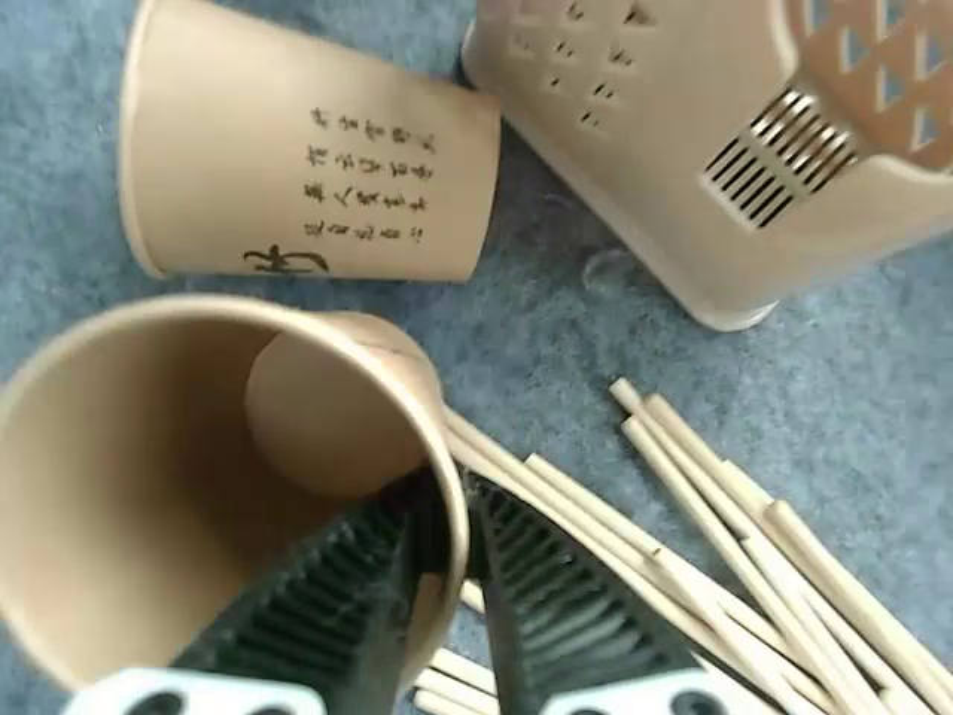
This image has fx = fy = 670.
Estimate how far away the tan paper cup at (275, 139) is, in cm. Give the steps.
Real size: about 9.0 cm
Opposite edges: (120, 136), (498, 144)
Apparent size = sqrt((498 - 120)^2 + (144 - 136)^2) = 378 px
Depth = focal length * real size / apparent size = 670 * 9.0 / 378 = 16.0 cm
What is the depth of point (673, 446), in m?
0.216
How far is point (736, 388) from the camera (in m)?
0.228
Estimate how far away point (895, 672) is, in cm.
21.7
